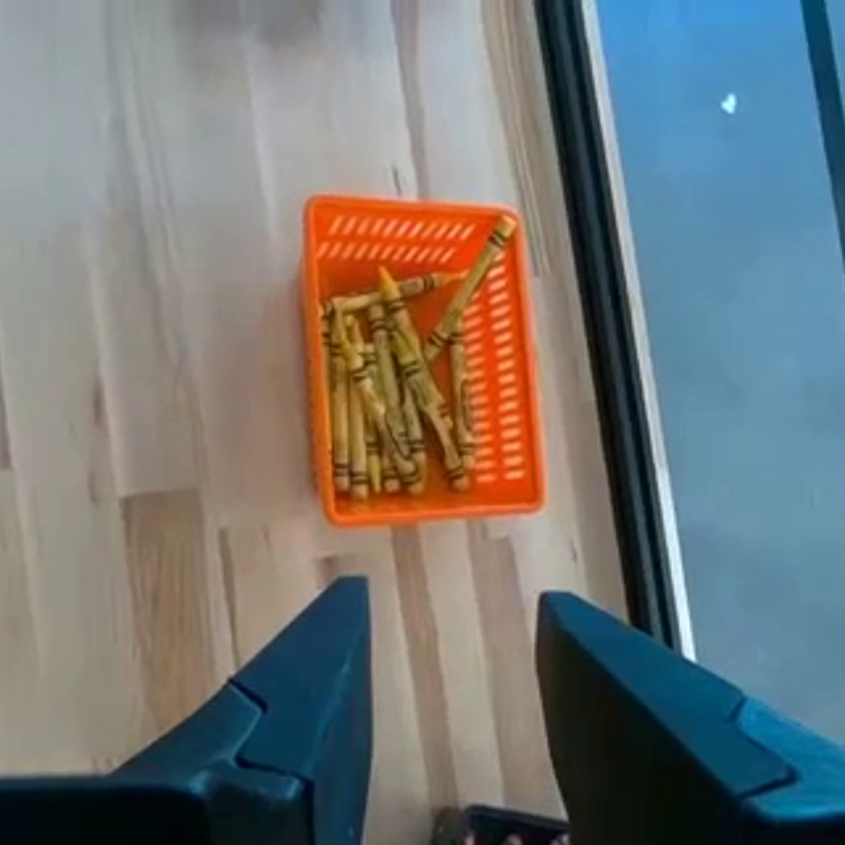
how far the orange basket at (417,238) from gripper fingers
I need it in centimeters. 34.7
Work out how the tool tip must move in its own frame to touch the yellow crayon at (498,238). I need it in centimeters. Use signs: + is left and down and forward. (-4.2, -1.8, 34.4)
